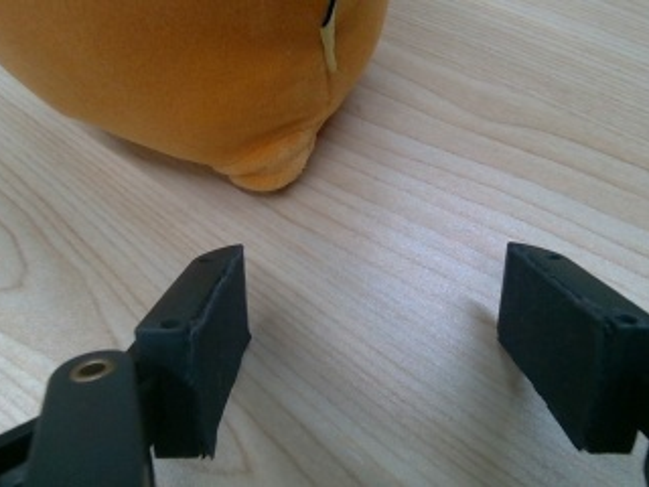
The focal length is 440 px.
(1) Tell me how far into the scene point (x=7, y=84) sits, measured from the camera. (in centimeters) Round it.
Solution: 16 centimetres.
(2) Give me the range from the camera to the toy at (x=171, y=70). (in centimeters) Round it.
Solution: 9 centimetres.
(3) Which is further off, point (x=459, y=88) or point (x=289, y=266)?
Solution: Point (x=459, y=88).
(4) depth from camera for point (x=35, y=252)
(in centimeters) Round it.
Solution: 12 centimetres.
